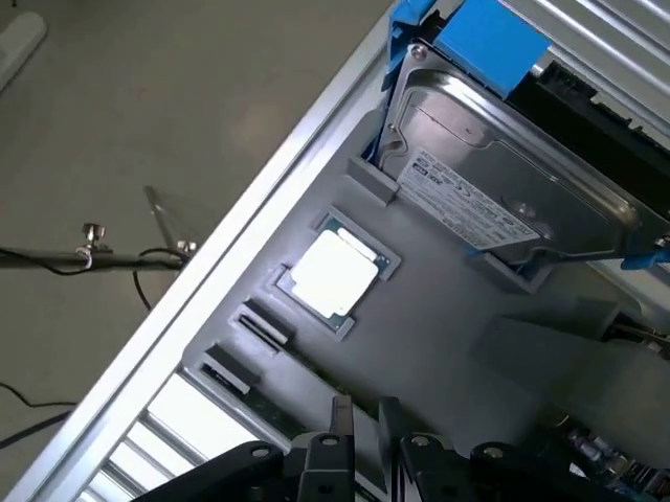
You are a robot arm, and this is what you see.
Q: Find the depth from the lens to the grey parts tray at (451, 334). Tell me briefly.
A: I'd estimate 258 mm.
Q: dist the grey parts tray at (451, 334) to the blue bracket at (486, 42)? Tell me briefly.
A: Approximately 185 mm.
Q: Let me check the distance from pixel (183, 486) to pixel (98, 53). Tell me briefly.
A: Around 1448 mm, point to point.
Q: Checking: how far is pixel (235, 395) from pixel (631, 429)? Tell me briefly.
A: Approximately 186 mm.
